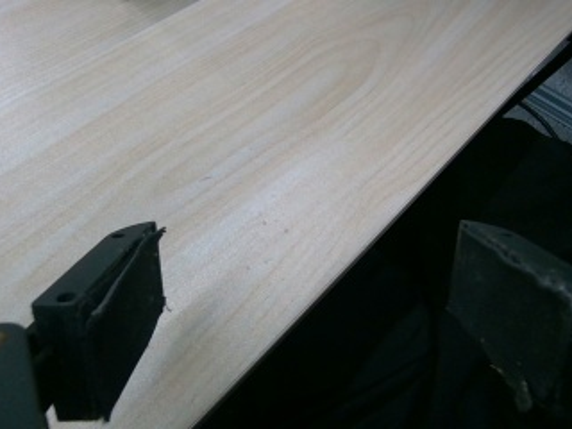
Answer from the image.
Quick one: depth of the spot at [111, 217] (cm)?
13.3
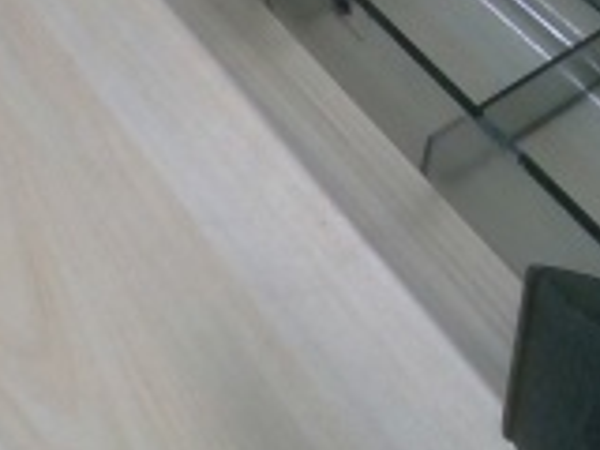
Quick one: depth of the spot at [118, 58] (cm)?
21.5
